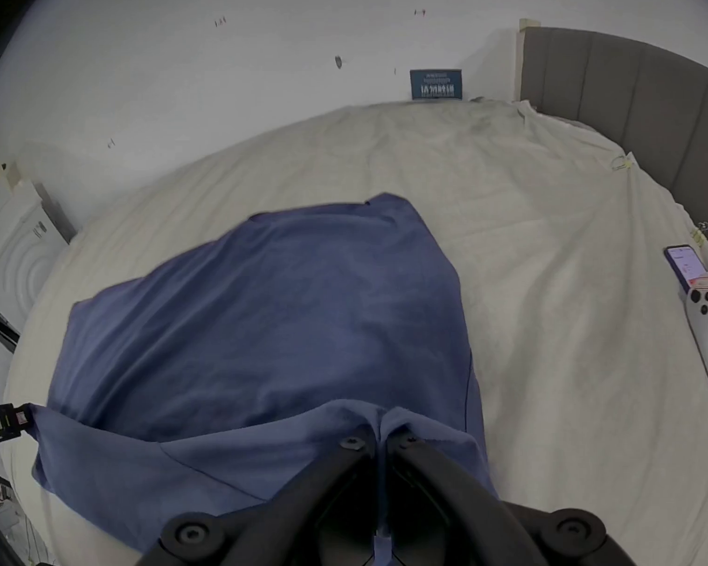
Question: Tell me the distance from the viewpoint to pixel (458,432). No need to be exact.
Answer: 11 cm

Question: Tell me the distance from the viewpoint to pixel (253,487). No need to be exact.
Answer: 14 cm

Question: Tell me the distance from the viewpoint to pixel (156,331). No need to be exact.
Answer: 24 cm

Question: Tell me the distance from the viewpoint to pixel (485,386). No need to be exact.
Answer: 15 cm

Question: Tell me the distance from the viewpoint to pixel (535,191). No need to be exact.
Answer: 27 cm

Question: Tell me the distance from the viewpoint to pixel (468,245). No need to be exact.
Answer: 24 cm

